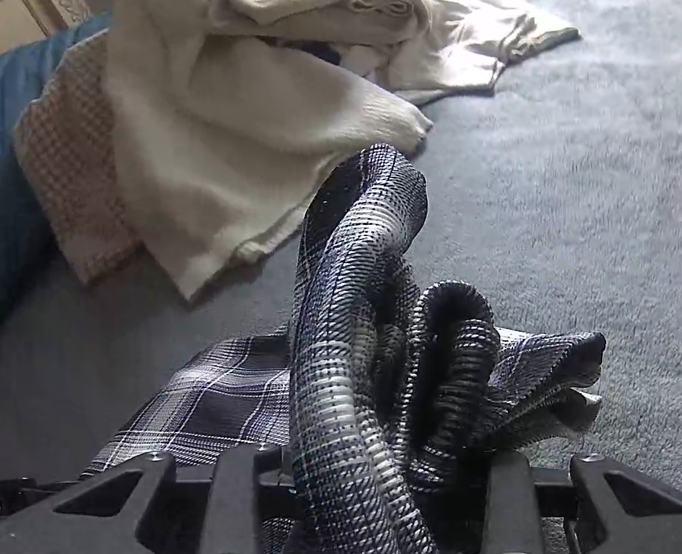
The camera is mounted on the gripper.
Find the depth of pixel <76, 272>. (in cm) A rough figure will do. about 47 cm
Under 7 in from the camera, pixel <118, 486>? yes
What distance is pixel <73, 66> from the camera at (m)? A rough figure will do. about 0.50 m
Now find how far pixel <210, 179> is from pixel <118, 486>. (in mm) about 367 mm
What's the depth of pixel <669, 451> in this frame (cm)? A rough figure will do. about 17 cm
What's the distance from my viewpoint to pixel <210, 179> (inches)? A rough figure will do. about 16 in
